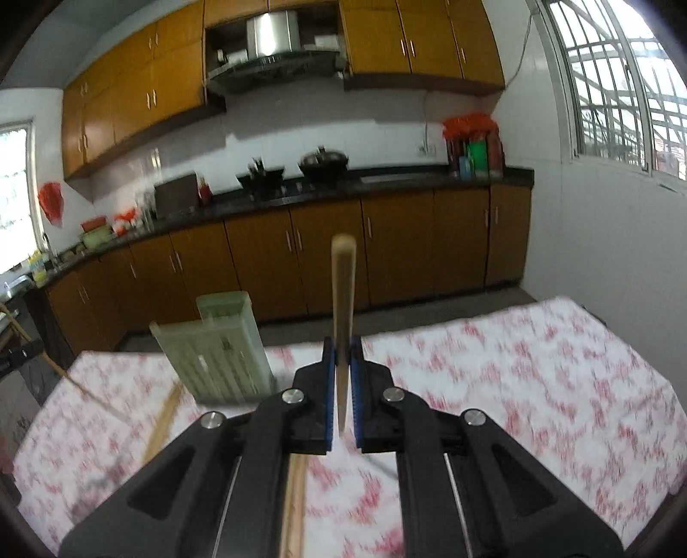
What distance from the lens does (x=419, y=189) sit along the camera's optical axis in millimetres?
1346

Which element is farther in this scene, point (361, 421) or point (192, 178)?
point (192, 178)

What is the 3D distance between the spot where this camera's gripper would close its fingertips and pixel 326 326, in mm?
1483

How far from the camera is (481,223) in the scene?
4.720ft

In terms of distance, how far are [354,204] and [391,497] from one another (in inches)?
52.10

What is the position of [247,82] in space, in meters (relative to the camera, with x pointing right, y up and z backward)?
(-0.625, 1.308, -1.296)

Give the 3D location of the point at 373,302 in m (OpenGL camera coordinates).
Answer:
(0.195, -0.137, -1.622)

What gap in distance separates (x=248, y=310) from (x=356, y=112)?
184.3cm

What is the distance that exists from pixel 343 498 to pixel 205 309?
289 mm

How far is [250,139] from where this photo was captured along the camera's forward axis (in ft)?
5.442

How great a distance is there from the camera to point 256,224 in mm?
1364

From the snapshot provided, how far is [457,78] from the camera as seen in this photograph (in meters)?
1.241

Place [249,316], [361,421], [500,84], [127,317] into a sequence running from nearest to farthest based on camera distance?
[361,421], [249,316], [500,84], [127,317]

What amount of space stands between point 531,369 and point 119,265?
214.9 cm

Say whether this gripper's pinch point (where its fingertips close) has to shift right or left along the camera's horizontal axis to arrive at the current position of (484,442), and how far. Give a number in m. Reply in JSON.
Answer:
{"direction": "right", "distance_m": 0.037}

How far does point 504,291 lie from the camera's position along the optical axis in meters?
1.653

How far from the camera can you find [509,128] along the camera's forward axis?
1389mm

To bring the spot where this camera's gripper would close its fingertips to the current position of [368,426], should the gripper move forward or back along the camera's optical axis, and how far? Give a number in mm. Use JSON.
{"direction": "back", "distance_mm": 59}

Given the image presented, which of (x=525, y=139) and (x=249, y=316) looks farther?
(x=525, y=139)

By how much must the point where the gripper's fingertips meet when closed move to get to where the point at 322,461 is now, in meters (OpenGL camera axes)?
(-0.023, -0.169, -0.118)

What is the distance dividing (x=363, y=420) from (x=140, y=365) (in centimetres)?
55.4

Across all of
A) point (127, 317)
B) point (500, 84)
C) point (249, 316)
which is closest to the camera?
point (249, 316)

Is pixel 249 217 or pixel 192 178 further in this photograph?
pixel 192 178

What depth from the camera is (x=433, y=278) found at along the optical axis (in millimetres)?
1581

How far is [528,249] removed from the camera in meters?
1.526

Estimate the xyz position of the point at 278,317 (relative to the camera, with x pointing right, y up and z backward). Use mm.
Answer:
(-400, -237, -1616)

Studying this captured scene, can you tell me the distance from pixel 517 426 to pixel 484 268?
1.545 metres
